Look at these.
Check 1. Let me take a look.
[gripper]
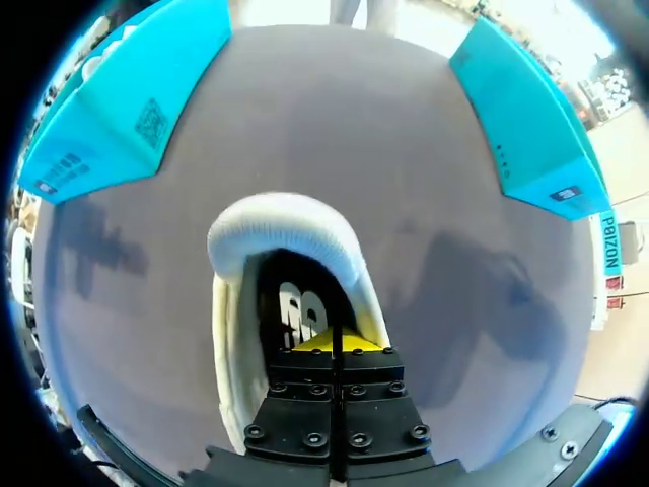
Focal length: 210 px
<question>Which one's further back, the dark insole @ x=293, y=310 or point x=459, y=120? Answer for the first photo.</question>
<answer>Checking the dark insole @ x=293, y=310 against point x=459, y=120, the farther from the camera turns out to be point x=459, y=120.</answer>
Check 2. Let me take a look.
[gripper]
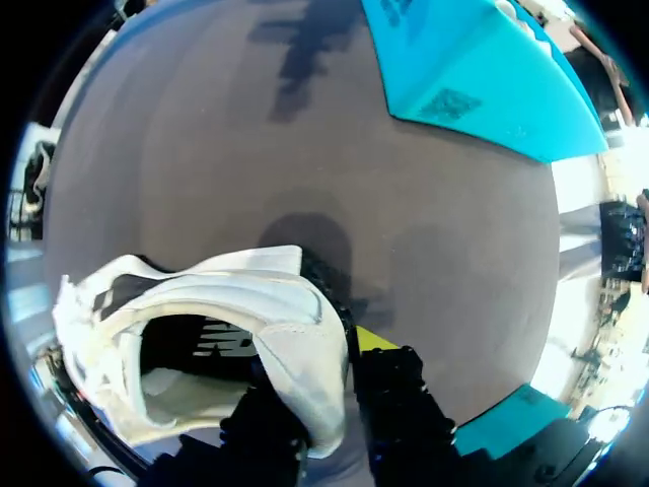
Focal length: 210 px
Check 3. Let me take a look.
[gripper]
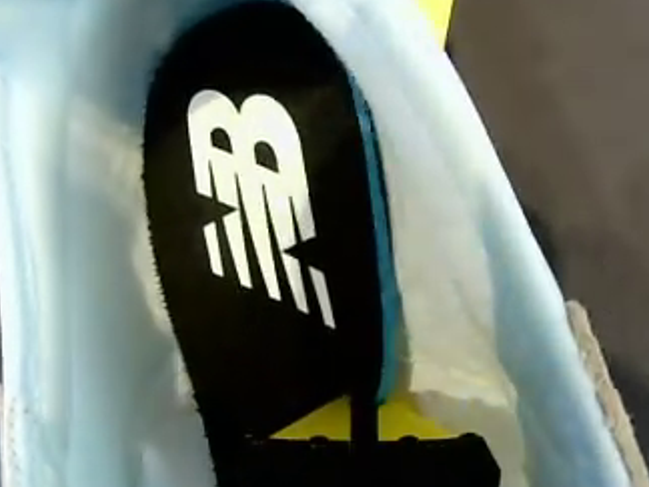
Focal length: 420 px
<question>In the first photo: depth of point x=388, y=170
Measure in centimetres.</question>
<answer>The estimated depth of point x=388, y=170 from the camera is 18.8 centimeters.</answer>
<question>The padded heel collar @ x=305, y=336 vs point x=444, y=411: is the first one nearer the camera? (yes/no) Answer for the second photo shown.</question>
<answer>Yes.</answer>
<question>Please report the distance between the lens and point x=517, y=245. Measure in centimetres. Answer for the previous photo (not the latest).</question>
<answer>Along the camera's viewing axis, point x=517, y=245 is 19.4 centimeters out.</answer>
